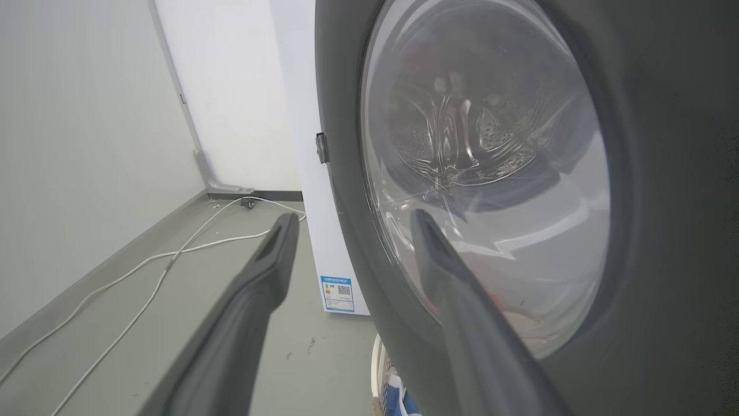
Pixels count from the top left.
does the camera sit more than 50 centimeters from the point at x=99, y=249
Yes.
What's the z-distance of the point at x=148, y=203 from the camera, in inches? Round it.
About 39 inches.
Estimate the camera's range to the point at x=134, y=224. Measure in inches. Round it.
I'd estimate 37 inches.
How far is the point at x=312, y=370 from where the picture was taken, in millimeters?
Depth: 595 millimeters.
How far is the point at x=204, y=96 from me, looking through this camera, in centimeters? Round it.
Roughly 109 centimeters.
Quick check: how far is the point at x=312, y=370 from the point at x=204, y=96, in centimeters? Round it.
Roughly 105 centimeters.
